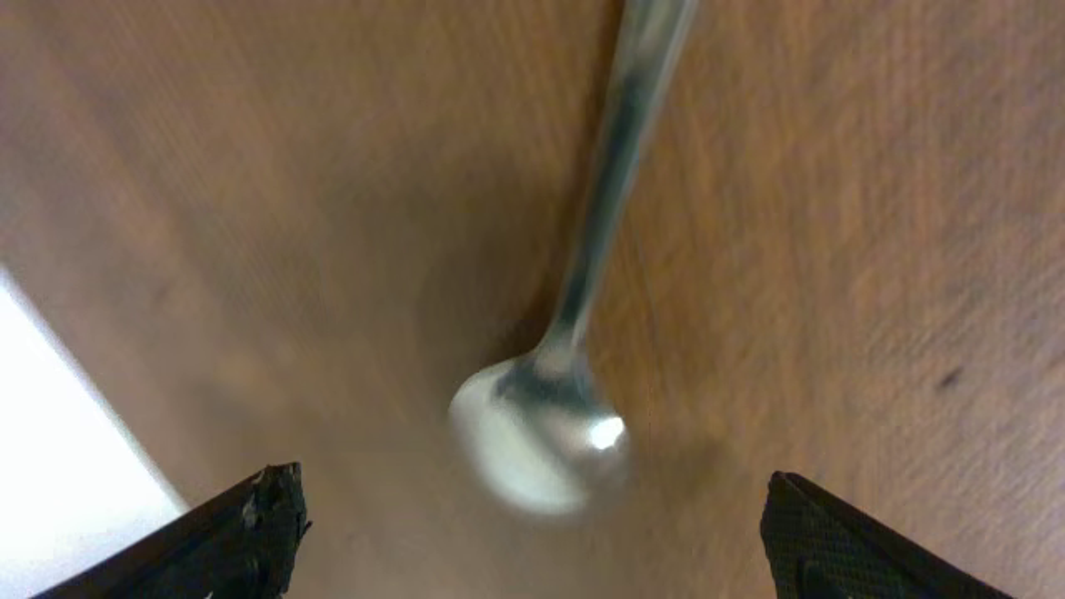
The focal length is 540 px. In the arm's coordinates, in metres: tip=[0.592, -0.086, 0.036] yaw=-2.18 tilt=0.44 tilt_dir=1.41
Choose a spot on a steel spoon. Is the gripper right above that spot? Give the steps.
Steel spoon: at (538, 426)
Where the gripper would land: (580, 387)
Error right in the image: about -0.008 m
Error up in the image: about -0.014 m
Image right, in the arm's axes = (cos(yaw), sin(yaw)) = (cos(-2.18), sin(-2.18)) = (-0.572, -0.820)
Image up, in the arm's axes = (-sin(yaw), cos(yaw)) = (0.820, -0.572)
Move = error right * image right + error up * image up = -0.008 * (-0.572, -0.820) + (-0.014) * (0.820, -0.572) = (-0.007, 0.015) m
Target = tip + move = (0.592, -0.086) + (-0.007, 0.015) = (0.585, -0.071) m
Distance to move = sqrt((-0.007)^2 + 0.015^2) = 0.017 m
Lined up (within 0.02 m)? 0.017 < 0.02, so yes
